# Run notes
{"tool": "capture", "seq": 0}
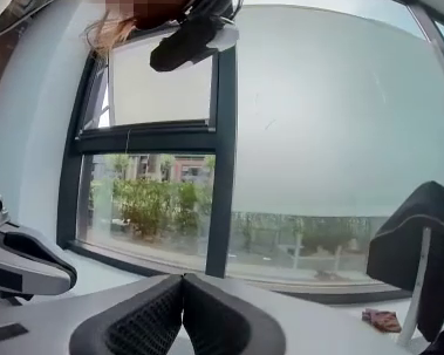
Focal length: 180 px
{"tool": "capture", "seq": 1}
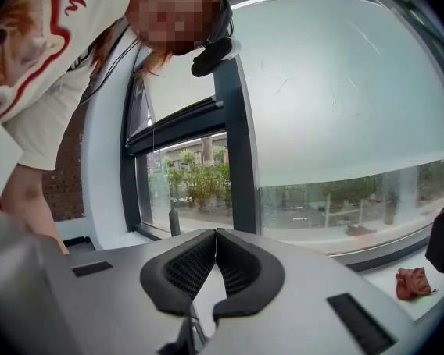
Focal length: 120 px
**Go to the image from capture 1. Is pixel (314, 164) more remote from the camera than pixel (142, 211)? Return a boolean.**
false

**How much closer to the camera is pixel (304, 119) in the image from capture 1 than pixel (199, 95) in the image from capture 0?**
511 mm

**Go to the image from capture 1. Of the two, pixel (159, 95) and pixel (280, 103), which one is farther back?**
pixel (159, 95)

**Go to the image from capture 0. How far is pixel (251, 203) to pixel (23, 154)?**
~1175 mm

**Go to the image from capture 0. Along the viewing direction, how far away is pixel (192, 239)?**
~808 mm

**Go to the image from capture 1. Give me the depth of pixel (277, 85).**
~353 mm

